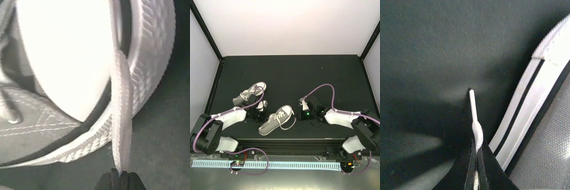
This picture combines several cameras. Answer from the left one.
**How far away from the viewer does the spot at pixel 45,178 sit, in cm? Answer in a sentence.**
The estimated depth of the spot at pixel 45,178 from the camera is 19.4 centimeters.

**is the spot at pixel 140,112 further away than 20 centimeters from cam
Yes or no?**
No.

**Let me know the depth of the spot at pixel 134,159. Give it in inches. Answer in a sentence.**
The spot at pixel 134,159 lies at roughly 5.6 inches from the camera.

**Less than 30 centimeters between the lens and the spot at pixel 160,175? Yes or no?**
Yes.

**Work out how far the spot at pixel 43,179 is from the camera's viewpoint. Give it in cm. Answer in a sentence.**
Relative to the camera, the spot at pixel 43,179 sits at a depth of 19.5 centimeters.

